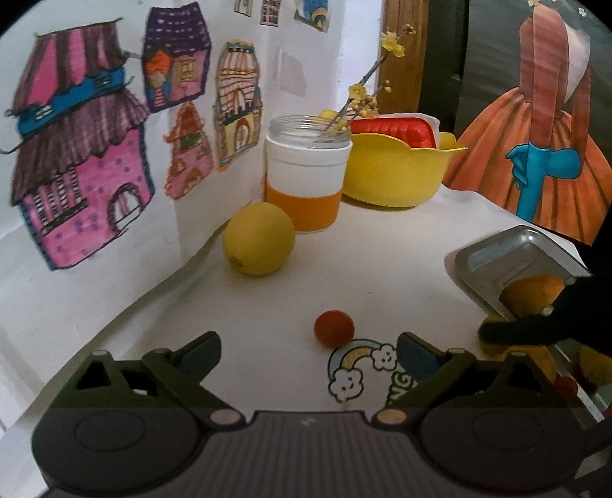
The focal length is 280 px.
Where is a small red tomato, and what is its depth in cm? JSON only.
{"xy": [334, 328], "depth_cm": 17.0}
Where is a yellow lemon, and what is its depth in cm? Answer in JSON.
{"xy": [259, 239], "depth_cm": 20.2}
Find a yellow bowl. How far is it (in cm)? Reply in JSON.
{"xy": [398, 172], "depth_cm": 29.0}
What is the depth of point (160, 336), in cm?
16.5
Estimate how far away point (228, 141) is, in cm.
19.4
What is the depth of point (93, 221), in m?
0.11
